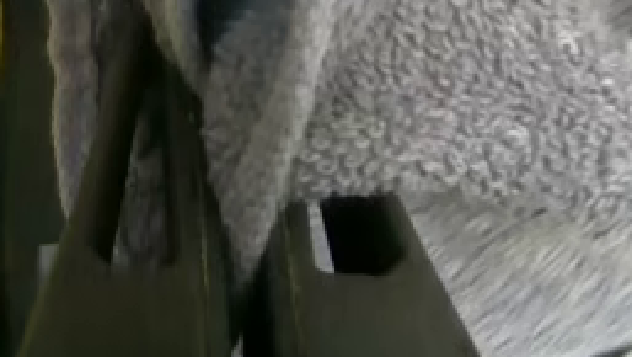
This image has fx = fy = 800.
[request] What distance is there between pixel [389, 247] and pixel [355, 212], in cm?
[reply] 0.7 cm.
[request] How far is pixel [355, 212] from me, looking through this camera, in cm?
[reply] 10.3 cm.
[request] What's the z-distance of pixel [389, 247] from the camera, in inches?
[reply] 3.8 in.
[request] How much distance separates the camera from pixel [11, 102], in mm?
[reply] 228 mm.
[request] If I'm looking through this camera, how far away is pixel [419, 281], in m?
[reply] 0.093 m.
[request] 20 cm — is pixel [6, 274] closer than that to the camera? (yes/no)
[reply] No.
